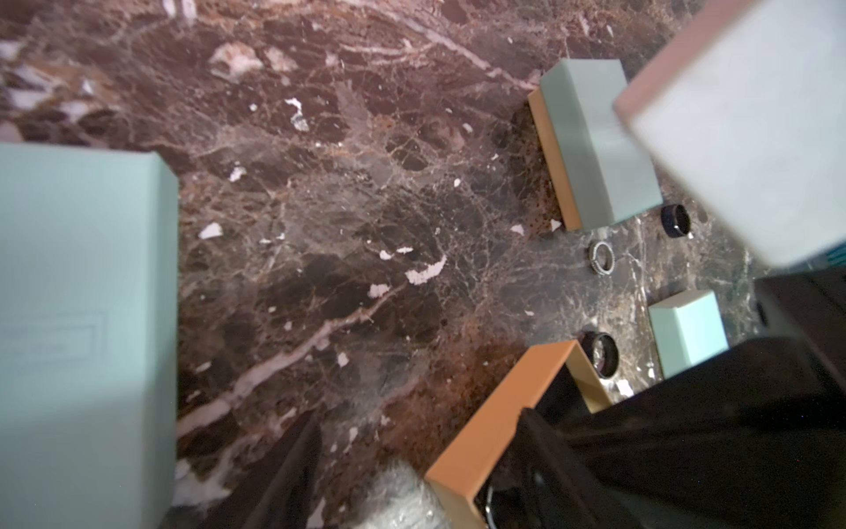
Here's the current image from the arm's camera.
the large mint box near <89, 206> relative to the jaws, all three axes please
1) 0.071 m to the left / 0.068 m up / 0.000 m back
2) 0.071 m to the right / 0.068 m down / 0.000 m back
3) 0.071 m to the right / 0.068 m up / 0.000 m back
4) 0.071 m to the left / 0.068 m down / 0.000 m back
1
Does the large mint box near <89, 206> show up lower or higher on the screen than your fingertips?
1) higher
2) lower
1
